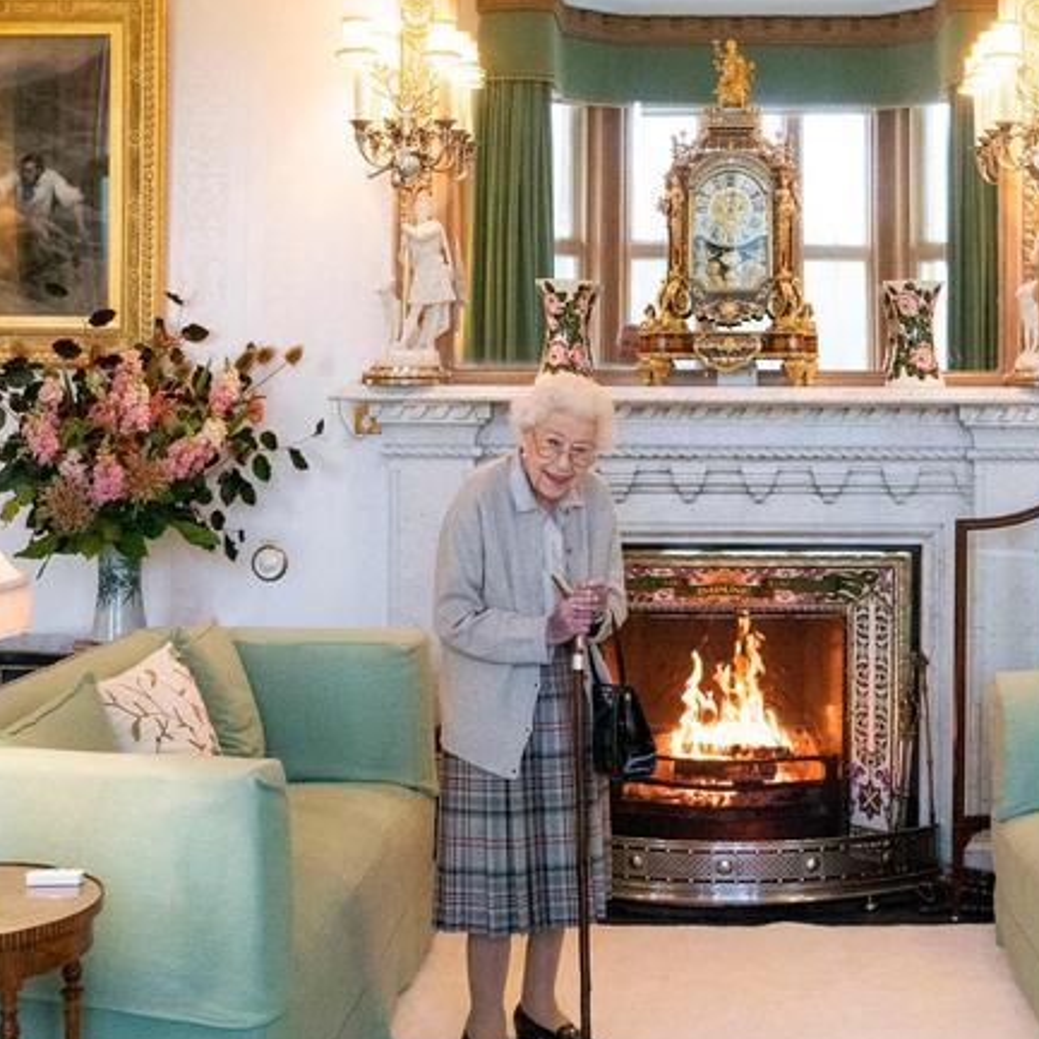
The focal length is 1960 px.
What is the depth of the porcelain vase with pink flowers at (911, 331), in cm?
584.4
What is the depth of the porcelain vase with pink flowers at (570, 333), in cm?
585.2
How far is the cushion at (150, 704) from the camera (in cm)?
415.2
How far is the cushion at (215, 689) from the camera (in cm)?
457.0
